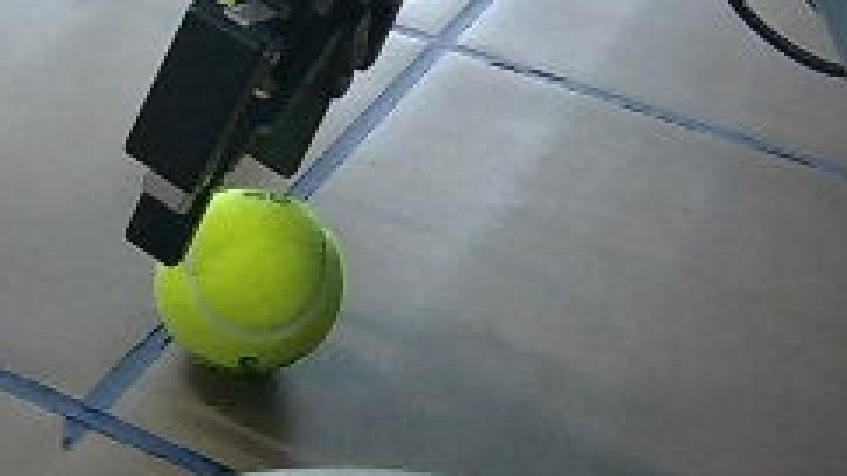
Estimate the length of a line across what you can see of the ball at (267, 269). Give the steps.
Actual span ≈ 6.5 cm
Endpoints: (199, 360), (311, 211)
Span in the image = √((311 − 199)² + (360 − 211)²) = 186 px
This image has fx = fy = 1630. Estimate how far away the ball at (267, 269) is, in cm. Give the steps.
Distance from the camera = focal length × actual span ÷ span in the image = 1630 × 6.5 ÷ 186 = 57.0 cm
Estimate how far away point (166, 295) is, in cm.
57.9
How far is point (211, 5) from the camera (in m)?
0.47
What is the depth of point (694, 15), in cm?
101.2
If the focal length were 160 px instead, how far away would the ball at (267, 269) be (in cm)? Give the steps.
Distance from the camera = focal length × actual span ÷ span in the image = 160 × 6.5 ÷ 186 = 5.6 cm
